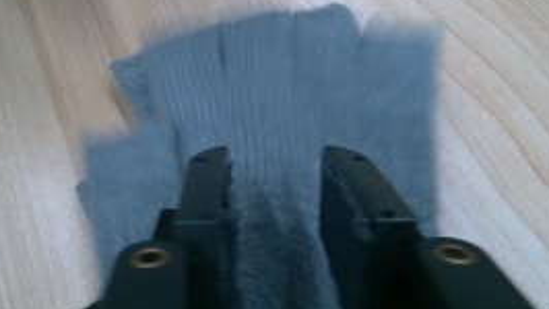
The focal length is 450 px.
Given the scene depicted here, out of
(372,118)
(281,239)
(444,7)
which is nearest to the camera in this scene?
(281,239)

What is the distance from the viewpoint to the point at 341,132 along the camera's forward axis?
152 mm

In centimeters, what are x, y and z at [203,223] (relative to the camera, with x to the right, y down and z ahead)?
(-1.2, 1.1, 7.3)

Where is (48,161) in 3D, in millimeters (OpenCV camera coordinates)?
(-81, 3, 154)

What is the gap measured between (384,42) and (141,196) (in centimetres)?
10.7

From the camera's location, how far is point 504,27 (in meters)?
0.18

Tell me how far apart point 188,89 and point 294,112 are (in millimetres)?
38

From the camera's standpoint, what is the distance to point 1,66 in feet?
0.55

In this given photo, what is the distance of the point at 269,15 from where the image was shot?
0.570 feet

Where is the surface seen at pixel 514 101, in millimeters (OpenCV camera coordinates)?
(88, -19, 171)

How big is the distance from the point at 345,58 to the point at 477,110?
0.05 metres

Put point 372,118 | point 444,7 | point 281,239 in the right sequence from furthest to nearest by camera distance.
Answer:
point 444,7, point 372,118, point 281,239

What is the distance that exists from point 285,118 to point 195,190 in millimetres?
72

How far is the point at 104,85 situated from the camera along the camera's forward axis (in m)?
0.17

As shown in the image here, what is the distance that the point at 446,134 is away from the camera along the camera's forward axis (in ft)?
0.54

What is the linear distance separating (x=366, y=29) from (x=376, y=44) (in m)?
0.01

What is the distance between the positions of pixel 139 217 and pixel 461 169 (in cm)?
10.9

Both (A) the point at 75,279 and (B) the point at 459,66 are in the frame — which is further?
(B) the point at 459,66

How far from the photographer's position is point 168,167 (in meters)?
0.14

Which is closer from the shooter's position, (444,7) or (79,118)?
(79,118)

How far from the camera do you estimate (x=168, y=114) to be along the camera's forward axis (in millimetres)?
153

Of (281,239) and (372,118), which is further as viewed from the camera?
(372,118)

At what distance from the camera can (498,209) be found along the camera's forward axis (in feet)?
0.51
